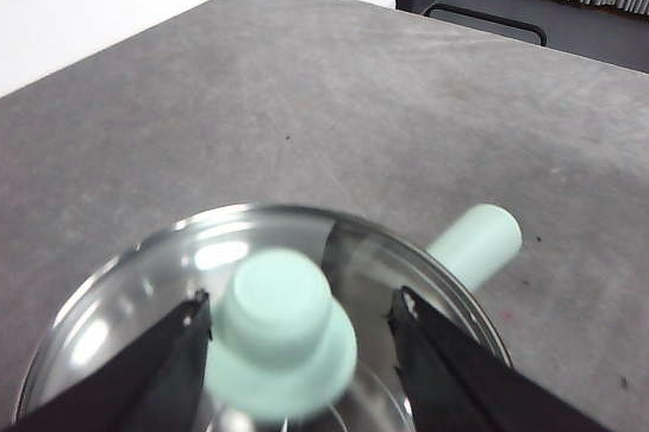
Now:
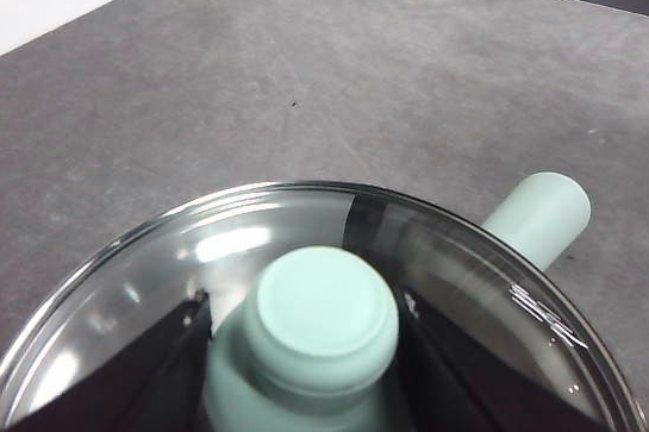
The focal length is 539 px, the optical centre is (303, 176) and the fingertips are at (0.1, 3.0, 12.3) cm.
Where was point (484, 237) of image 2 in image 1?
[420, 255]
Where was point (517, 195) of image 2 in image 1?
[459, 224]
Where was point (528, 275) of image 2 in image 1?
[451, 286]
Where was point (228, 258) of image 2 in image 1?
[220, 267]
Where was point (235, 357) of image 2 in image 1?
[222, 336]
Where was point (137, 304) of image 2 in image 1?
[148, 300]
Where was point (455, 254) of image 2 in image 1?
[401, 268]
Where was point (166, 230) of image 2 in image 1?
[171, 242]
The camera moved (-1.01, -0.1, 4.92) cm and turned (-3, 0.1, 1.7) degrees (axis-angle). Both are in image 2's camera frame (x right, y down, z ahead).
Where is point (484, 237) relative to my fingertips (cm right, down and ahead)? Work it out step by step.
Same point in image 1: (420, 255)
Lens distortion: small
With the camera's turn undone = (420, 255) rotated by (3, -0.1, -1.7) degrees = (420, 223)
Parallax in x = 420 - 484 = -64 px
Pixels from centre = 420 - 303 = 117 px
Depth = (focal length * move right - pixels from centre * move ahead) / parallax = (539 * (-1.01) - 117 * 4.92) / (-64) = (-544.39 - 575.64) / (-64) = -1120.03 / (-64) = 17.5 cm
Right of the camera = (x - centre x) * depth / focal length = (484 - 303) * 17.5 / 539 = 5.9 cm
Down from the camera = (y - centre y) * depth / focal length = (237 - 176) * 17.5 / 539 = 2.0 cm
From the fingertips = (right, down, depth) - fingertips = (5.9, 2.0, 17.5) - (0.1, 3.0, 12.3) = (5.8, -1.0, 5.2) cm
If I closed now, would that point be between the fingertips? no
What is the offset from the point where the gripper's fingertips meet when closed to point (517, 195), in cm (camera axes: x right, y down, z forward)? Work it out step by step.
Same point in image 1: (459, 224)
Lens distortion: small
With the camera's turn undone = (459, 224) rotated by (3, -0.1, -1.7) degrees = (458, 191)
Parallax in x = 458 - 517 = -59 px
Pixels from centre = 458 - 303 = 155 px
Depth = (focal length * move right - pixels from centre * move ahead) / parallax = (539 * (-1.01) - 155 * 4.92) / (-59) = (-544.39 - 762.6) / (-59) = -1306.99 / (-59) = 22.2 cm
Right of the camera = (x - centre x) * depth / focal length = (517 - 303) * 22.2 / 539 = 8.8 cm
Down from the camera = (y - centre y) * depth / focal length = (195 - 176) * 22.2 / 539 = 0.8 cm
From the fingertips = (right, down, depth) - fingertips = (8.8, 0.8, 22.2) - (0.1, 3.0, 12.3) = (8.7, -2.2, 9.9) cm
If I closed now, would that point be between the fingertips? no
